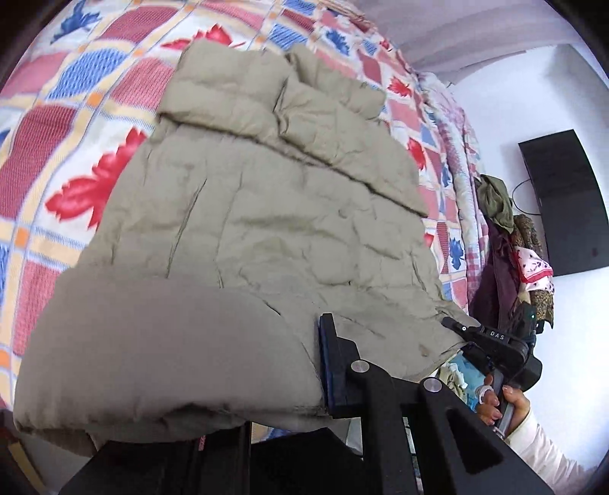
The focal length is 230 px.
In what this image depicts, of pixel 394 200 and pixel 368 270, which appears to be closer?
pixel 368 270

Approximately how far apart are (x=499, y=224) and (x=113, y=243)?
1058 mm

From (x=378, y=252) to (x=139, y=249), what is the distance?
0.323 metres

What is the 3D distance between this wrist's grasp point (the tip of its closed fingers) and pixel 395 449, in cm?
9.2

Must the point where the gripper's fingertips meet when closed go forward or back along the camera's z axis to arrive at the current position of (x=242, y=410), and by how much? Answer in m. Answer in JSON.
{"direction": "back", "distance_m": 0.064}

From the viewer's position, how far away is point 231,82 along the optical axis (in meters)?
0.234

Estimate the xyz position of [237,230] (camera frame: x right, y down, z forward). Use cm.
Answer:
(-6.8, -2.9, 22.3)

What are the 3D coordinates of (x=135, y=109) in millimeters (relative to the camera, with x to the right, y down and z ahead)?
(-203, -179, 179)

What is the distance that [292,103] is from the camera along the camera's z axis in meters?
0.298

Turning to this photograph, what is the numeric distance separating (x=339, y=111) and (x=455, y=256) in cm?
59.8

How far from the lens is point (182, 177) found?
0.641ft

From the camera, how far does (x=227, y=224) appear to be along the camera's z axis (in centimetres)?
21.8

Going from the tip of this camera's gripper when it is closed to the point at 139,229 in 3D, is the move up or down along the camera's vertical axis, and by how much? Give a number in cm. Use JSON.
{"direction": "up", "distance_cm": 6.2}

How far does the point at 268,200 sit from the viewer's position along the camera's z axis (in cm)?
24.8

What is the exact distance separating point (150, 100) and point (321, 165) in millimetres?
261

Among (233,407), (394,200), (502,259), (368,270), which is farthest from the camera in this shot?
(502,259)

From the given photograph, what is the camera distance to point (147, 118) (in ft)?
0.625

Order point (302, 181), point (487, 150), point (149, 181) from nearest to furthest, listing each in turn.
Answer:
point (149, 181)
point (302, 181)
point (487, 150)

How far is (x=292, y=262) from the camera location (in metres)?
0.251

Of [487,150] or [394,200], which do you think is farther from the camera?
[487,150]

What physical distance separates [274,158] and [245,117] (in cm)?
6.5

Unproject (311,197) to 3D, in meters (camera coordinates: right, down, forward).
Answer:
(0.007, -0.079, 0.291)

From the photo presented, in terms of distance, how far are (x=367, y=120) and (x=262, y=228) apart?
36.2 cm

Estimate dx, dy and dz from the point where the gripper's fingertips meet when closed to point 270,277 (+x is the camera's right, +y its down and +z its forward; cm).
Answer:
(-3.4, -1.8, 9.5)

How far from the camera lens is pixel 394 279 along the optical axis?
0.372 metres

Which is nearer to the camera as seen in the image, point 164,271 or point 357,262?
point 164,271

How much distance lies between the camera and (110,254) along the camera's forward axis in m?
0.148
